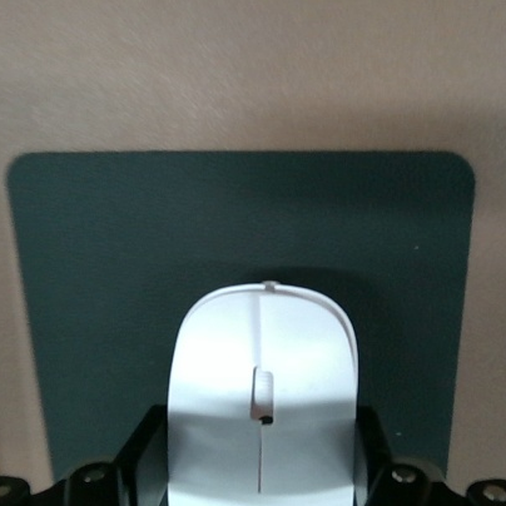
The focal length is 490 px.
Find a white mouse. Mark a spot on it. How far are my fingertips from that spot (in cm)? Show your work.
Where the fingertips would meet: at (261, 447), depth ≈ 16.4 cm
White mouse: at (264, 370), depth ≈ 13.5 cm
Forward = object depth − fingertip depth = 13.5 − 16.4 = -2.9 cm
Right of the fingertips ≈ 0.3 cm
Down from the fingertips ≈ -3.3 cm
Total distance = √(forward² + right² + down²) = √((-2.9)² + 0.3² + (-3.3)²) = 4.4 cm
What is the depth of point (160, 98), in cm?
16.1
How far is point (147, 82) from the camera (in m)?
0.159
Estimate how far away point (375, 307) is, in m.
0.175
